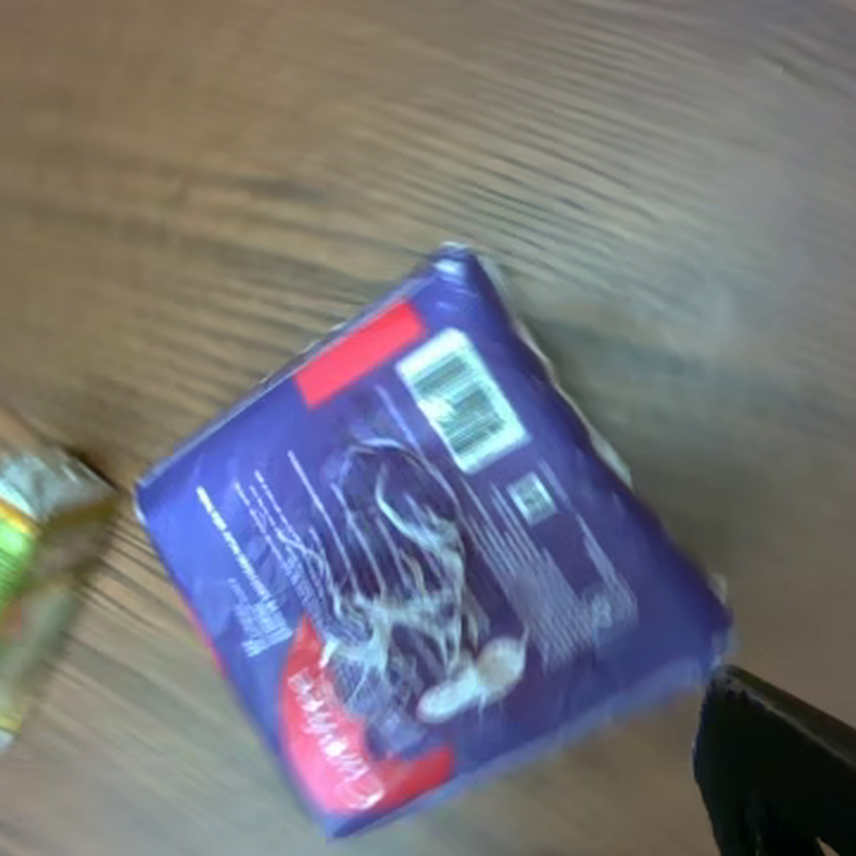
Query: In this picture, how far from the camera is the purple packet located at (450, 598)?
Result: 193 mm
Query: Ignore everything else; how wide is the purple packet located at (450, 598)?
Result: 118 mm
